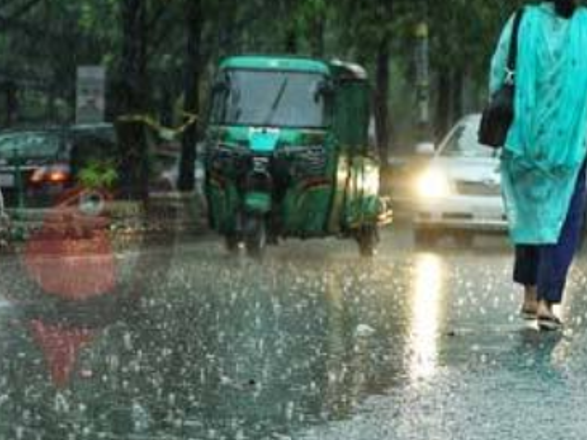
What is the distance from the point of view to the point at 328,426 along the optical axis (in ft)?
30.2

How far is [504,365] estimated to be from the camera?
38.9 ft

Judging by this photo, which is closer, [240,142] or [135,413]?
[135,413]

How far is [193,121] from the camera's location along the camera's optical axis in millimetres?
34125

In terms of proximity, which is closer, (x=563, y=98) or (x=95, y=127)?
(x=563, y=98)

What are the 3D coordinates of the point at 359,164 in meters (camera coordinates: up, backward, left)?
(0.62, -26.65, -0.73)

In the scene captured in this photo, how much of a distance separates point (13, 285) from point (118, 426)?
8.70 meters

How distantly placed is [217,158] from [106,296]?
927 cm

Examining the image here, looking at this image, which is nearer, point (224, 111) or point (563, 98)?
point (563, 98)

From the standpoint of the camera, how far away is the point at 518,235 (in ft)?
46.2

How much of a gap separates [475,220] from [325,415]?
19.0m

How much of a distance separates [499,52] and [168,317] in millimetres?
2566

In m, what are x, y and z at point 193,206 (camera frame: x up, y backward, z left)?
(0.19, -33.10, 1.38)

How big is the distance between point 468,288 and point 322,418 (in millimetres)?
9334

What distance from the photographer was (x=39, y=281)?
18223 mm

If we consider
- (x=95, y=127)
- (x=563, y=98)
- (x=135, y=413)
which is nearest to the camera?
(x=135, y=413)

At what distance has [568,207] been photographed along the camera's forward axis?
14157 mm

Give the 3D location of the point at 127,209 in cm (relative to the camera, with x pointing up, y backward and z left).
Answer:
(13, -2943, 204)

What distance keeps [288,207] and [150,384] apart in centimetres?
1479

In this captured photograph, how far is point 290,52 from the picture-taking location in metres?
39.3

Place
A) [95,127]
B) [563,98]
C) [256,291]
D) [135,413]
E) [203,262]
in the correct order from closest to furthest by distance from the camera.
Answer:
[135,413], [563,98], [256,291], [203,262], [95,127]

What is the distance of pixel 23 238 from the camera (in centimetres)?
2453

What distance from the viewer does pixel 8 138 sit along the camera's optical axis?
128ft
